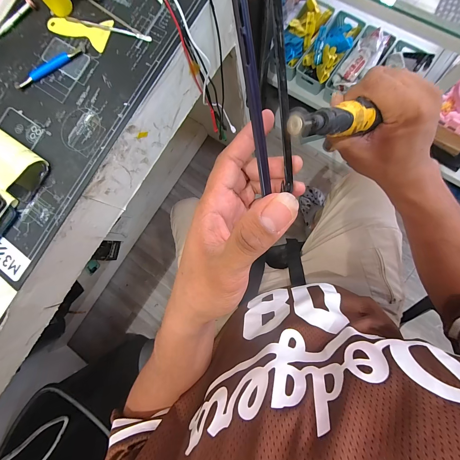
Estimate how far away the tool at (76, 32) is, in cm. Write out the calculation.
Opposite edges: (49, 19), (107, 44)
Actual span parallel to the image plane ≈ 10.6 cm
Span in the image = sqrt((107 - 49)^2 + (44 - 19)^2) = 63 px
Focal length ≈ 230 px
Depth = focal length * actual span / span in the image = 230 * 10.6 / 63 = 38.7 cm
